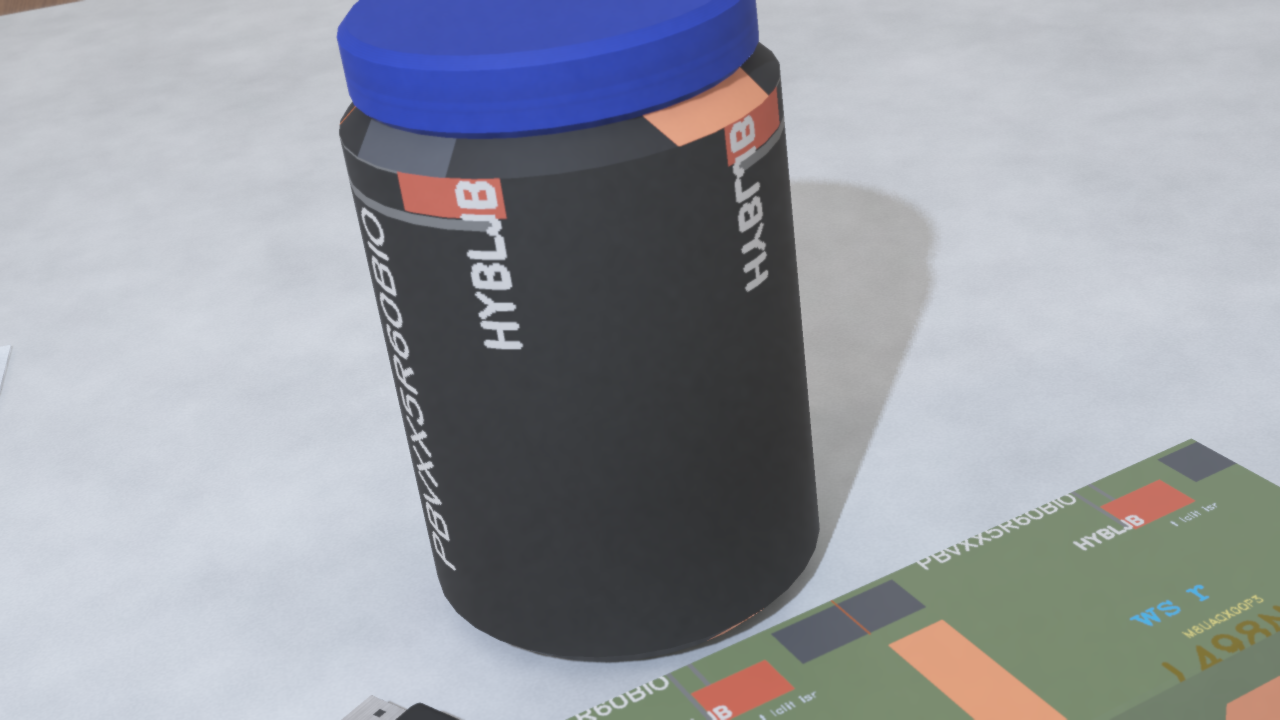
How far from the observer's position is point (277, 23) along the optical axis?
78.9cm

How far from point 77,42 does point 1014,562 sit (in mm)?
649

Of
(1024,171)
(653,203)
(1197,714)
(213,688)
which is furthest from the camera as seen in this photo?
(1024,171)

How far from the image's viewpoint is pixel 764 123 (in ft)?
0.97

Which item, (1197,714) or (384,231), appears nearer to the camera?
(1197,714)

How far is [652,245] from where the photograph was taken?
0.28 meters

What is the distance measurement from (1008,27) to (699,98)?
39.8 cm

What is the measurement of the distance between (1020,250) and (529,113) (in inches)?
9.36

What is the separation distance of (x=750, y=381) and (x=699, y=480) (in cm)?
2.1

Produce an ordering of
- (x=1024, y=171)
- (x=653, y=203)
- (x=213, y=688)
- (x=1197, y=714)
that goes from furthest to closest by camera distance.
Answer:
1. (x=1024, y=171)
2. (x=213, y=688)
3. (x=653, y=203)
4. (x=1197, y=714)

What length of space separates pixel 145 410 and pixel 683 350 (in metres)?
0.21

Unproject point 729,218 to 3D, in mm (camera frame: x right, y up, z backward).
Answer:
(16, 25, -293)

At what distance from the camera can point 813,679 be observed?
265mm

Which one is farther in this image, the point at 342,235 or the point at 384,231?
the point at 342,235

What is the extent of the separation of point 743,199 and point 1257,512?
10.6 centimetres

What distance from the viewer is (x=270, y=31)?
77.8cm

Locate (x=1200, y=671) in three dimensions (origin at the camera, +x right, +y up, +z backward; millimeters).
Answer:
(88, -49, -256)

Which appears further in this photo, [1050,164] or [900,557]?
[1050,164]

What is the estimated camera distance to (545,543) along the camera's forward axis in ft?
1.03

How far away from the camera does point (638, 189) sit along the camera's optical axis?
28.0cm

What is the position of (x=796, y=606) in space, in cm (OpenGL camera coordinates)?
(3.3, -5.1, -34.1)

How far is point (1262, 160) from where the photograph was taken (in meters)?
0.51

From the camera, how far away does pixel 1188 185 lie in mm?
499
